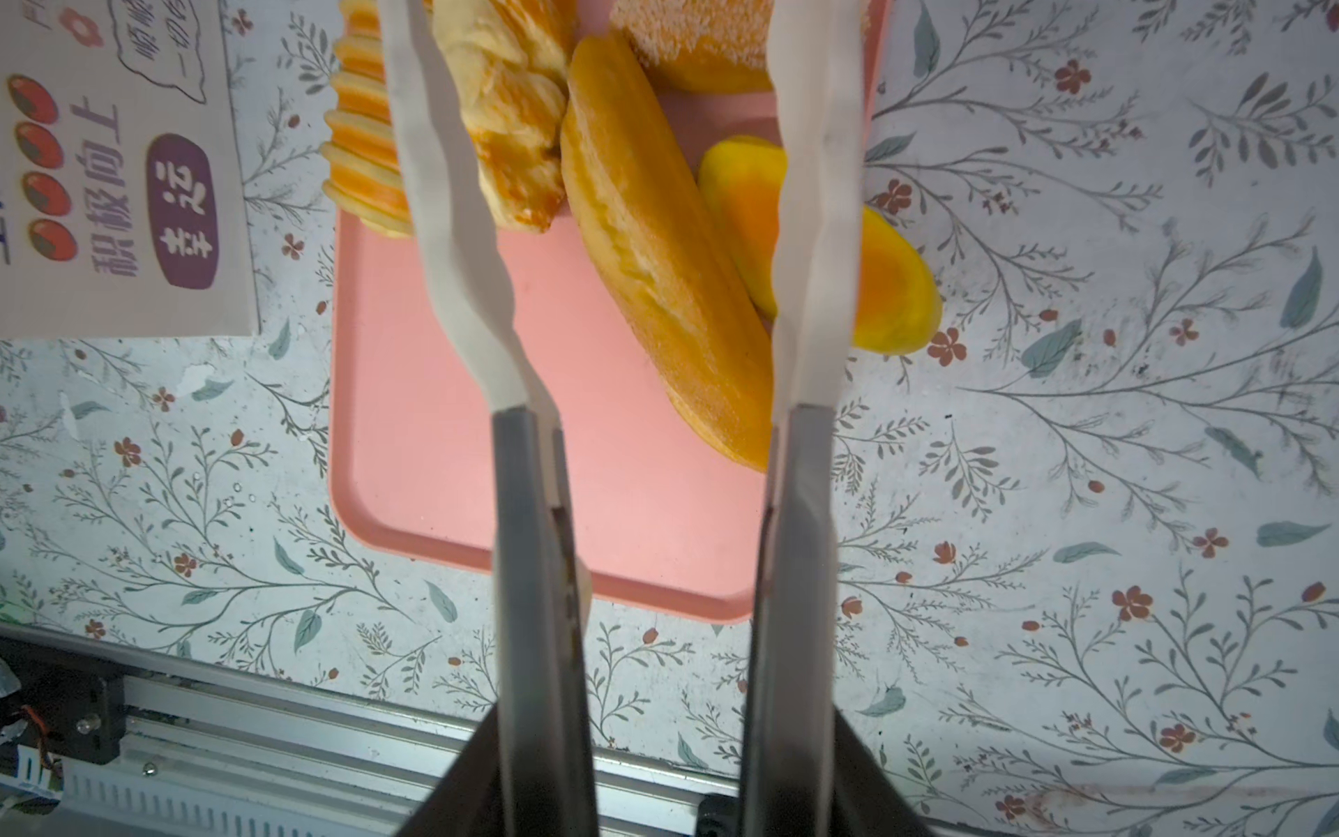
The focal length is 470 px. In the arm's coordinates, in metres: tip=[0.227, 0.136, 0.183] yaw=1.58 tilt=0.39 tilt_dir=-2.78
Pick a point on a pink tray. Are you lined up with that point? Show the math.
Pink tray: pixel (667, 503)
Spot straight below the gripper: (702, 470)
Gap right in the image: about -0.020 m
Gap up in the image: about -0.019 m
Image right, in the arm's axes = (cos(yaw), sin(yaw)) = (cos(1.58), sin(1.58)) = (-0.009, 1.000)
Image up, in the arm's axes = (-sin(yaw), cos(yaw)) = (-1.000, -0.009)
Move = gap right * image right + gap up * image up = -0.020 * (-0.009, 1.000) + (-0.019) * (-1.000, -0.009) = (0.019, -0.020) m
Target = tip + move = (0.227, 0.136) + (0.019, -0.020) = (0.246, 0.116) m
Length of the move = sqrt(0.019^2 + (-0.020)^2) = 0.028 m
Lined up (within 0.02 m)? 0.028 >= 0.02, so no
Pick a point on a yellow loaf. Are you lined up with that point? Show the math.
Yellow loaf: pixel (657, 251)
Spot straight below the gripper: (702, 470)
Gap right in the image: about -0.014 m
Gap up in the image: about 0.098 m
Image right, in the arm's axes = (cos(yaw), sin(yaw)) = (cos(1.58), sin(1.58)) = (-0.009, 1.000)
Image up, in the arm's axes = (-sin(yaw), cos(yaw)) = (-1.000, -0.009)
Move = gap right * image right + gap up * image up = -0.014 * (-0.009, 1.000) + 0.098 * (-1.000, -0.009) = (-0.098, -0.015) m
Target = tip + move = (0.227, 0.136) + (-0.098, -0.015) = (0.129, 0.121) m
Length of the move = sqrt((-0.098)^2 + (-0.015)^2) = 0.099 m
Lined up (within 0.02 m)? 0.099 >= 0.02, so no
